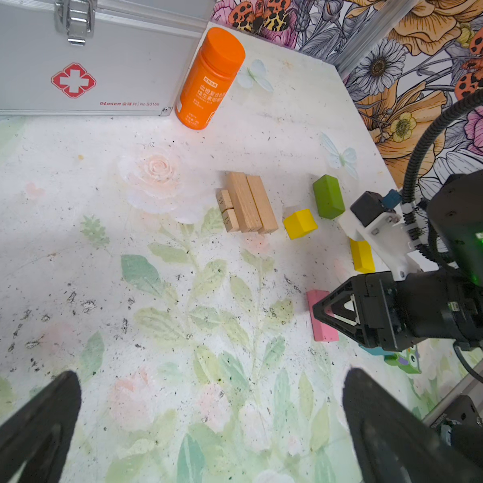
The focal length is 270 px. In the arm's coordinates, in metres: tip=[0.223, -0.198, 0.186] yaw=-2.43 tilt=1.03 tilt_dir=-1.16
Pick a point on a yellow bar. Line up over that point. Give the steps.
Yellow bar: at (361, 254)
Spot straight below the gripper: (120, 390)
Gap right in the image ≈ 0.347 m
Gap up in the image ≈ 0.175 m
Image right, in the arm's axes = (cos(yaw), sin(yaw)) = (cos(-2.43), sin(-2.43)) = (-0.757, -0.653)
Image up, in the arm's axes = (-sin(yaw), cos(yaw)) = (0.653, -0.757)
Move = gap right × image right + gap up × image up = 0.347 × (-0.757, -0.653) + 0.175 × (0.653, -0.757) = (-0.148, -0.359) m
New position = tip + move = (0.223, -0.198) + (-0.148, -0.359) = (0.075, -0.557) m
Distance to move = √((-0.148)² + (-0.359)²) = 0.388 m
Lined up to begin with (within 0.02 m)? 0.388 ≥ 0.02, so no
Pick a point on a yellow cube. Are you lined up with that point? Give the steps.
Yellow cube: at (299, 223)
Spot straight below the gripper: (120, 390)
Gap right in the image ≈ 0.209 m
Gap up in the image ≈ 0.189 m
Image right, in the arm's axes = (cos(yaw), sin(yaw)) = (cos(-2.43), sin(-2.43)) = (-0.757, -0.653)
Image up, in the arm's axes = (-sin(yaw), cos(yaw)) = (0.653, -0.757)
Move = gap right × image right + gap up × image up = 0.209 × (-0.757, -0.653) + 0.189 × (0.653, -0.757) = (-0.035, -0.280) m
New position = tip + move = (0.223, -0.198) + (-0.035, -0.280) = (0.188, -0.478) m
Distance to move = √((-0.035)² + (-0.280)²) = 0.282 m
Lined up (within 0.02 m)? 0.282 ≥ 0.02, so no
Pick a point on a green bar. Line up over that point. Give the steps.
Green bar: at (328, 196)
Spot straight below the gripper: (120, 390)
Gap right in the image ≈ 0.281 m
Gap up in the image ≈ 0.254 m
Image right, in the arm's axes = (cos(yaw), sin(yaw)) = (cos(-2.43), sin(-2.43)) = (-0.757, -0.653)
Image up, in the arm's axes = (-sin(yaw), cos(yaw)) = (0.653, -0.757)
Move = gap right × image right + gap up × image up = 0.281 × (-0.757, -0.653) + 0.254 × (0.653, -0.757) = (-0.047, -0.376) m
New position = tip + move = (0.223, -0.198) + (-0.047, -0.376) = (0.176, -0.574) m
Distance to move = √((-0.047)² + (-0.376)²) = 0.379 m
Lined up to begin with (within 0.02 m)? 0.379 ≥ 0.02, so no
